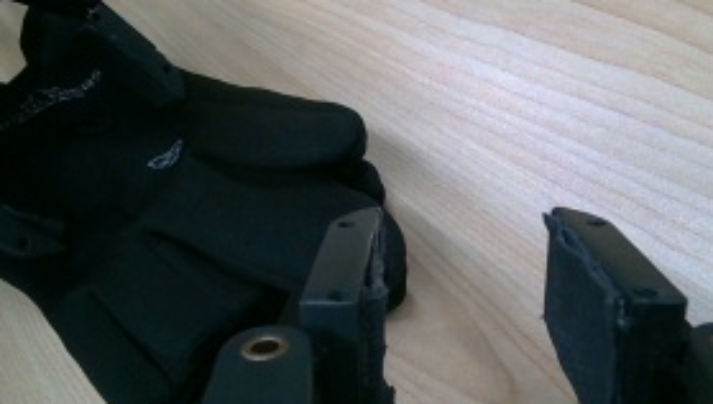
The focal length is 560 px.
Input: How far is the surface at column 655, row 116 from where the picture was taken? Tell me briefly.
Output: Looks like 15.3 centimeters.
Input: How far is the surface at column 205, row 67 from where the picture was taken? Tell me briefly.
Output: Looks like 24.2 centimeters.
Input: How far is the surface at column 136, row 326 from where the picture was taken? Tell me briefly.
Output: Looks like 16.8 centimeters.
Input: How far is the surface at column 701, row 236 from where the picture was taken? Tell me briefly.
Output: Looks like 13.3 centimeters.
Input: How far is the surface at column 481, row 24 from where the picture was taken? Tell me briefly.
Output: Looks like 19.4 centimeters.
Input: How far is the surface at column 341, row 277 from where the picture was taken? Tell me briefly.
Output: Looks like 7.8 centimeters.
